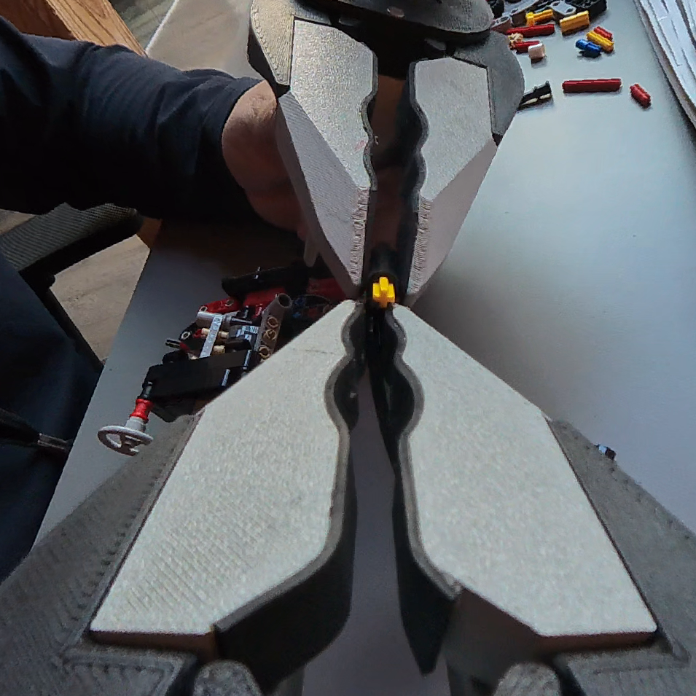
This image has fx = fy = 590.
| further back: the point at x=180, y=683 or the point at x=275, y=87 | the point at x=275, y=87 |
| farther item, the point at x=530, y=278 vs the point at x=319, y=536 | the point at x=530, y=278 |
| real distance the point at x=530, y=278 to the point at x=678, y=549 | 7.6 in |
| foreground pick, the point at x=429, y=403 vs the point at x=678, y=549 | the point at x=678, y=549 |
